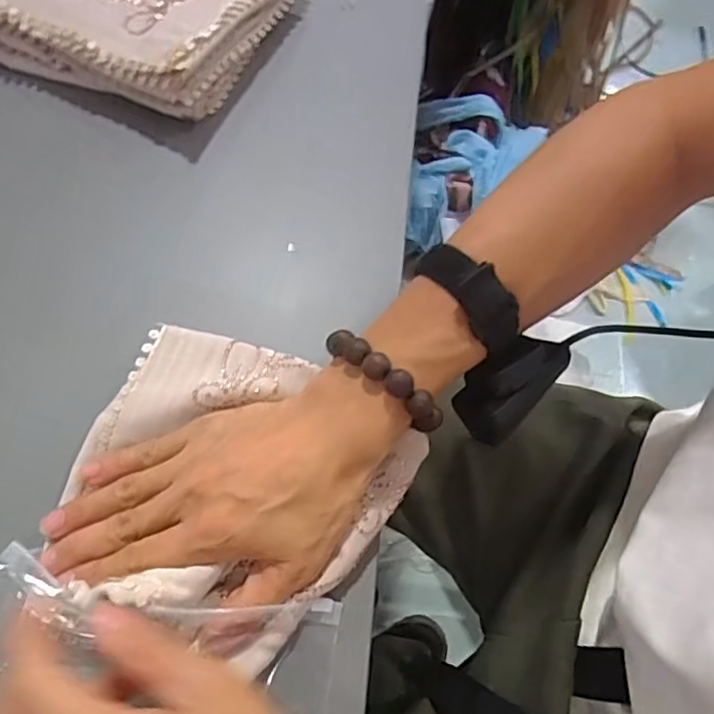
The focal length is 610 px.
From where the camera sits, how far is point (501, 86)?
1099mm

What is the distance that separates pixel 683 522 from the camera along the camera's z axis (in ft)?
1.110

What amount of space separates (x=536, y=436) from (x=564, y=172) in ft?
0.715

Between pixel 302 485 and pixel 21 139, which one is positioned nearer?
pixel 302 485

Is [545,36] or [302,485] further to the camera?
[545,36]

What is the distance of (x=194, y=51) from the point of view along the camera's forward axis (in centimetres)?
42.1

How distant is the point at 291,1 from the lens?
512 mm

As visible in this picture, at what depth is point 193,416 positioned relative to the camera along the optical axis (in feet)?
1.127

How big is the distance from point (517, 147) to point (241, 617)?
951 millimetres

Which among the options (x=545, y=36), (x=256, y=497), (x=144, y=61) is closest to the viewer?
(x=256, y=497)

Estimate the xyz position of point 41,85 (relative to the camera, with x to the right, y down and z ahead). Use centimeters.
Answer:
(-24.4, -20.7, 47.1)

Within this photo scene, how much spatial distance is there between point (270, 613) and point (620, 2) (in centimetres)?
133.3

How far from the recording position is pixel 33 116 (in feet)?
1.537

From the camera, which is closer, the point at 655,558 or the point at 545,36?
the point at 655,558

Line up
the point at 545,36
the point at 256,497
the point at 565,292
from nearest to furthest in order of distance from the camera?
the point at 256,497
the point at 565,292
the point at 545,36

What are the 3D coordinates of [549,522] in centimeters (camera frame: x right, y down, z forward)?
(14.0, 12.3, 45.1)

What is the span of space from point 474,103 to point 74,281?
816 mm

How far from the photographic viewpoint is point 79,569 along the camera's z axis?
0.991 ft

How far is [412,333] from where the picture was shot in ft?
1.036

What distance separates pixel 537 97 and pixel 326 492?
1127 millimetres

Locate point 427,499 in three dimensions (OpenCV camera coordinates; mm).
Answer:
(54, 112, 473)

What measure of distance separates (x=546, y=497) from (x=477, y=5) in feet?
3.277

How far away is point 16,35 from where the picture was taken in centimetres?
45.0
